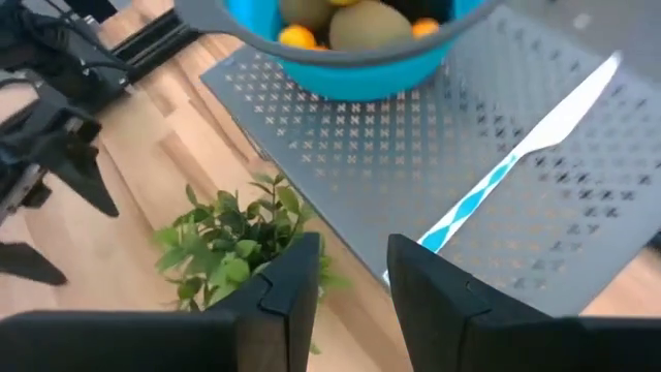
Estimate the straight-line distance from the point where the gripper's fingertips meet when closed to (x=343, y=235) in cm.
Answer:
10.8

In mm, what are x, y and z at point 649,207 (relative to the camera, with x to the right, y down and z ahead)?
(188, 11, 193)

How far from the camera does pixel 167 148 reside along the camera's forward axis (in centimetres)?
45.9

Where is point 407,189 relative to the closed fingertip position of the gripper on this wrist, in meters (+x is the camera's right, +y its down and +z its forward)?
(0.042, -0.017, 0.113)

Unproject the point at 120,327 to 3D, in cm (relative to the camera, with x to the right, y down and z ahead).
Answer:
(-2.1, 1.4, 3.4)

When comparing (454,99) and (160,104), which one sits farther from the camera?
(160,104)

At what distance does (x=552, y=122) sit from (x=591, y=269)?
96 mm

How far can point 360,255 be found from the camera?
21.0 cm

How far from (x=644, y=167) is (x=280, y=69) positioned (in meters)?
0.260

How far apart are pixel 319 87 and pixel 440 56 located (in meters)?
0.081

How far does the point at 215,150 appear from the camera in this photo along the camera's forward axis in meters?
0.444

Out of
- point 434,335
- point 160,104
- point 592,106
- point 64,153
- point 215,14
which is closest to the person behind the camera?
point 434,335

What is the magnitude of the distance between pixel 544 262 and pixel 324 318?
21.8cm

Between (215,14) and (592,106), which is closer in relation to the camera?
(215,14)

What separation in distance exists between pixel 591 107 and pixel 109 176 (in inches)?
21.00

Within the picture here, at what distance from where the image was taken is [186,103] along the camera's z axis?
483 mm

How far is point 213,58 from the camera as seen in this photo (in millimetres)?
509

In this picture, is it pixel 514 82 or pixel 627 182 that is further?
pixel 514 82

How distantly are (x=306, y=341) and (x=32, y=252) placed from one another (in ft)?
1.136

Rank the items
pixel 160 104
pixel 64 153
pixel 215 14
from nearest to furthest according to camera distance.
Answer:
pixel 215 14
pixel 64 153
pixel 160 104

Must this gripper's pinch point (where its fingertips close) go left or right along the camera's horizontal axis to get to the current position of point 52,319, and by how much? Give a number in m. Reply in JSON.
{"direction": "left", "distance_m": 0.038}

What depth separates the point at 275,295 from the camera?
0.210 ft

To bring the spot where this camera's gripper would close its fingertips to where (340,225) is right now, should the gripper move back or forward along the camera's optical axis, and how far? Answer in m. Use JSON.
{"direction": "forward", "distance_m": 0.110}

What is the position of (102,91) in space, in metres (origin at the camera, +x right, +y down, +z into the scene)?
(-0.333, -0.143, 0.492)

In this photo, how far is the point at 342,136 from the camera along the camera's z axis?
244 mm

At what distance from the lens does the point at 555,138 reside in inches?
8.56

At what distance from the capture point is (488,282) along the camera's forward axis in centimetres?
19.2
